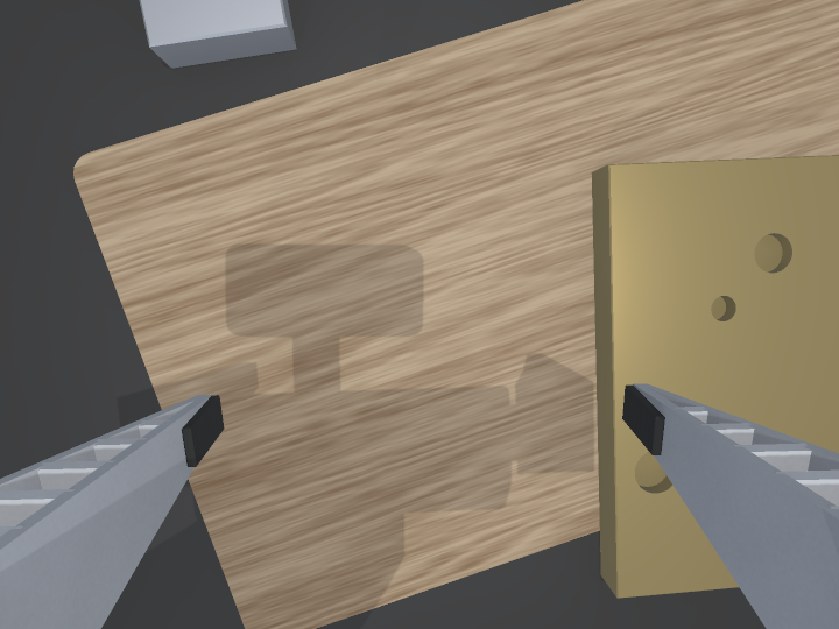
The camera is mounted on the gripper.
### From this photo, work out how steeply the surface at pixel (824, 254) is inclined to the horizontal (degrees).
roughly 0°

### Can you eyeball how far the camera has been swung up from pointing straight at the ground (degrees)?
roughly 6°

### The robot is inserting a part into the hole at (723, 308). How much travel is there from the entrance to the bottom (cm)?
roughly 0.6 cm

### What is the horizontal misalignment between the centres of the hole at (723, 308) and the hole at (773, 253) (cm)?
roughly 3.0 cm

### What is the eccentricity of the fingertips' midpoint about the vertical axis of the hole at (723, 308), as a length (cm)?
roughly 12.7 cm

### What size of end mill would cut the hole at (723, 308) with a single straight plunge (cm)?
roughly 1.0 cm

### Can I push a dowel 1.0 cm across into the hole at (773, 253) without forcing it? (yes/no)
yes

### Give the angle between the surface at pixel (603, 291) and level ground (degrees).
roughly 90°

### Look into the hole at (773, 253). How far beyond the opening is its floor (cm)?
roughly 0.5 cm

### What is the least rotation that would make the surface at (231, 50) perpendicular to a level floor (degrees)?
roughly 0°

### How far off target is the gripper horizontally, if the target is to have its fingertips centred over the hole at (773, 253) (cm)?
roughly 15.2 cm

